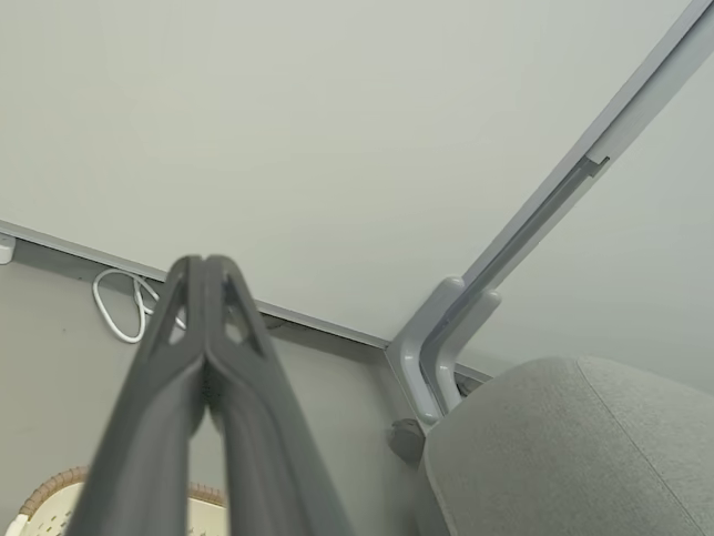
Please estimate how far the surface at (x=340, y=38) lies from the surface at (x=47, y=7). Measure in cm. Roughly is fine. Approximately 35 cm.
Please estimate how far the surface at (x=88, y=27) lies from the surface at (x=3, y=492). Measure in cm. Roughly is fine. Approximately 52 cm.
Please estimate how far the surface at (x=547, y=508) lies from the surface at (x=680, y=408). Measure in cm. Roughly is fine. Approximately 18 cm.
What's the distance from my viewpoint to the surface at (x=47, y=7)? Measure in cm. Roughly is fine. It's about 54 cm away.
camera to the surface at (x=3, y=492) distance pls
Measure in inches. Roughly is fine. It's 20 in away.
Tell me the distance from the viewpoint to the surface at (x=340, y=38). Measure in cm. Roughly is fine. The camera is 66 cm from the surface at (x=340, y=38).
